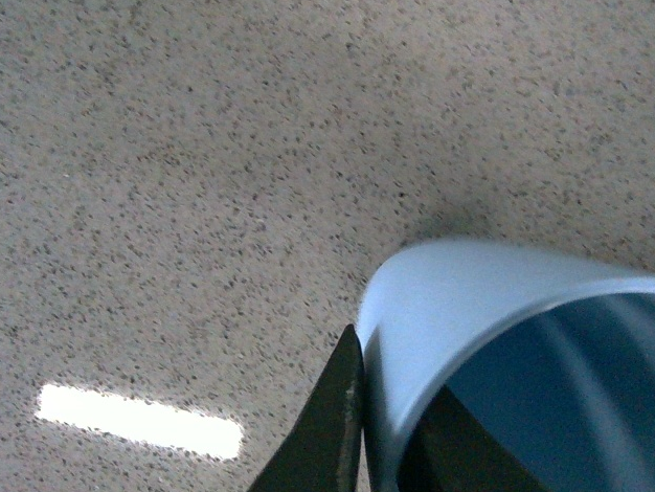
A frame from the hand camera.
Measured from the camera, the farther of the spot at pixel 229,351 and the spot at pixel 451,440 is the spot at pixel 229,351.
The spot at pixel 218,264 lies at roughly nineteen centimetres from the camera.
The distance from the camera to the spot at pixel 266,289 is nineteen centimetres.
